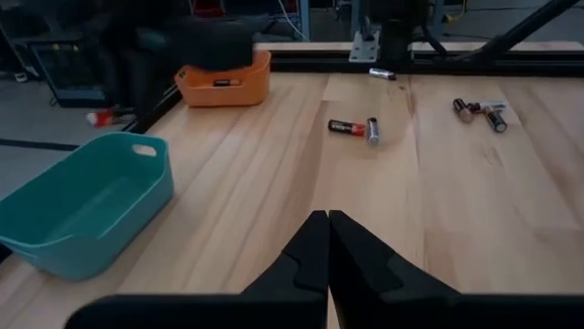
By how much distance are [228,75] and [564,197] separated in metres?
0.503

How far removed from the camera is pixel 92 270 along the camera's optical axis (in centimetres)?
28.2

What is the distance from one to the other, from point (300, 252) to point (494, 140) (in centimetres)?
41.7

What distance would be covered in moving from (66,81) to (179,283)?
2909 millimetres

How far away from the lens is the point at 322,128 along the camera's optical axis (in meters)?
0.457

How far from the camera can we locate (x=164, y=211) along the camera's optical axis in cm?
34.8

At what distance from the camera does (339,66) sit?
60.8 cm

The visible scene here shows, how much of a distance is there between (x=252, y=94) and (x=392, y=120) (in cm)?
21.8

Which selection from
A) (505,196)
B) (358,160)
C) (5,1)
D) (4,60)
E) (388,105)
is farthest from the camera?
(4,60)

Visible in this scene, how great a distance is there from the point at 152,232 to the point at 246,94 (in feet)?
0.883

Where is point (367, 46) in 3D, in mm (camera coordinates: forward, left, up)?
(638, -148, 229)

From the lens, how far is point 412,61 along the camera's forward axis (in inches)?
22.89

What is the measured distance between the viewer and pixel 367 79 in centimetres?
58.0

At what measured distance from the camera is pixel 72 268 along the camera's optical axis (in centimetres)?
27.1

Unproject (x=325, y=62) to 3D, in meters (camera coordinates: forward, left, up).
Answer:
(0.615, -0.062, 0.192)

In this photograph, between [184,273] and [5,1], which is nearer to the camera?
[184,273]

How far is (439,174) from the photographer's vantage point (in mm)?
362

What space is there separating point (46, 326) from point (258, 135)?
29.9 centimetres

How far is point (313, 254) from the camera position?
7.2cm

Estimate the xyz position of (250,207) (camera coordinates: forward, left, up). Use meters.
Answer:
(0.342, 0.043, -0.045)

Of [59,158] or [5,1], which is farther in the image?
[5,1]

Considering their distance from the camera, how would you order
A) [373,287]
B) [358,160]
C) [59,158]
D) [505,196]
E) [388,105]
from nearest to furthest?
[373,287] < [505,196] < [358,160] < [388,105] < [59,158]

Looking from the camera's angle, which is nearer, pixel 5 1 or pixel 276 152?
pixel 276 152
